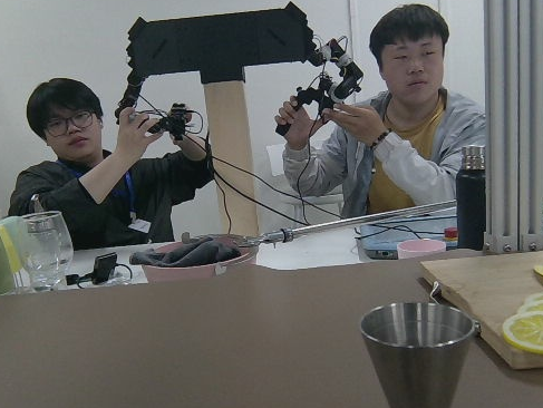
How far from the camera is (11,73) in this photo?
2.475 meters

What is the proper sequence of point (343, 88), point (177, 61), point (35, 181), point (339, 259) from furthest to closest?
point (35, 181), point (343, 88), point (177, 61), point (339, 259)

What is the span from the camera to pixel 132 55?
1240mm

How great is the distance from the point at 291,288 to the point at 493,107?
1.078 ft

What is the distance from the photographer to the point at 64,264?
792mm

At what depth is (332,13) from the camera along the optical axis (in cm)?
247.4

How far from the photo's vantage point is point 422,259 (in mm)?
676

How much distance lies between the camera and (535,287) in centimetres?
50.6

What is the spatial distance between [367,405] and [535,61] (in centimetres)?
47.2

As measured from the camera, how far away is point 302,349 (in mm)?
459

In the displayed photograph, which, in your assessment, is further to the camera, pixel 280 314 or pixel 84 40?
pixel 84 40

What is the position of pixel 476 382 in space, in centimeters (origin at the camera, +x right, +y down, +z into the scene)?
(15.1, 13.2, 37.6)

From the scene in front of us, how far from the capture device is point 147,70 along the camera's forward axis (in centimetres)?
124.5

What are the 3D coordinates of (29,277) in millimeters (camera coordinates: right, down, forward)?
(-368, 111, 785)

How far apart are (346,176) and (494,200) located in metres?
1.012

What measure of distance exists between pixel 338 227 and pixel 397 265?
0.288 m

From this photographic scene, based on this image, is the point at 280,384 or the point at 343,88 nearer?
the point at 280,384

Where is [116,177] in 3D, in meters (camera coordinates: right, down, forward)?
(-0.405, -0.068, 1.362)

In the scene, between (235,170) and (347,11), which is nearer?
(235,170)

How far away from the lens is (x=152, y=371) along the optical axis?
0.443m

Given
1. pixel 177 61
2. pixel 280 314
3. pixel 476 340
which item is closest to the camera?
pixel 476 340

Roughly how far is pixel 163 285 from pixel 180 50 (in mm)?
730

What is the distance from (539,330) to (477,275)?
156 mm
